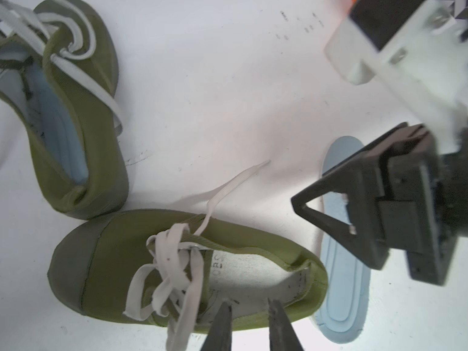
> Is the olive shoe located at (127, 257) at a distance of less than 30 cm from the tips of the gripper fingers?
Yes
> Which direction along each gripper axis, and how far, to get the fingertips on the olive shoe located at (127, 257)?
10.3 cm left, 6.2 cm down and 8.6 cm forward
